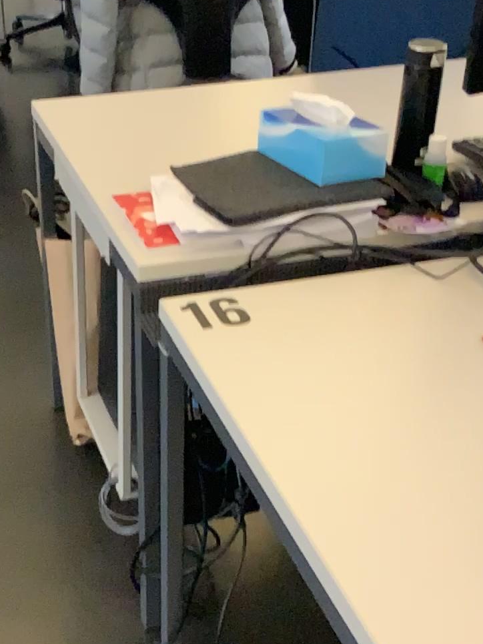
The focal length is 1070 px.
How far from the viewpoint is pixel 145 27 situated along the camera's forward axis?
3.53 meters

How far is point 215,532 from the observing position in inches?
73.7

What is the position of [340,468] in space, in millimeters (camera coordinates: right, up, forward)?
(104, -154, 1130)

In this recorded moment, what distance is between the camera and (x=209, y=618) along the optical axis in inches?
75.1

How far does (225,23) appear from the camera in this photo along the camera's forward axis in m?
3.39

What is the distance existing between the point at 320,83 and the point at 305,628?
1.08m

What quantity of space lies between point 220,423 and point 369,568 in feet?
0.95

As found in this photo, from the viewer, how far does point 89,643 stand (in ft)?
6.13

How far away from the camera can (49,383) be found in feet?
8.54

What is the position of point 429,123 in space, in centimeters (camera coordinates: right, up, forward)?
(31, 33, 183)

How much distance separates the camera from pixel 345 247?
5.25 ft

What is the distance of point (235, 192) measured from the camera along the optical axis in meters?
1.65

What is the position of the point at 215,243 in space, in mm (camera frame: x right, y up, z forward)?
(-39, 114, 1564)

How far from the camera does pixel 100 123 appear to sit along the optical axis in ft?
6.82
